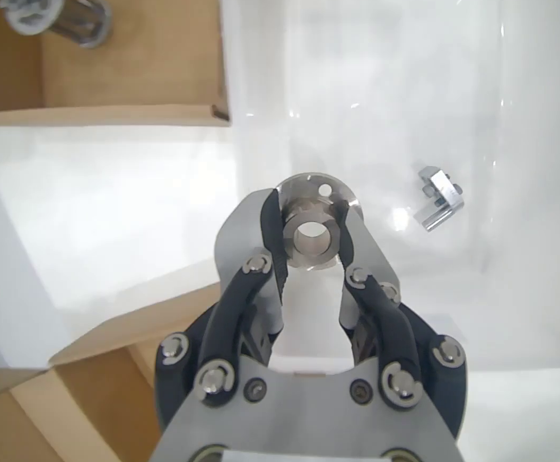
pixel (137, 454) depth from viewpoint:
0.282 m
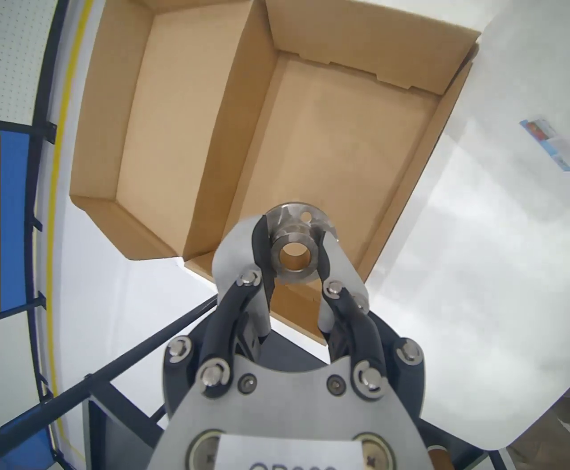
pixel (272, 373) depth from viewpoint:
0.063 m
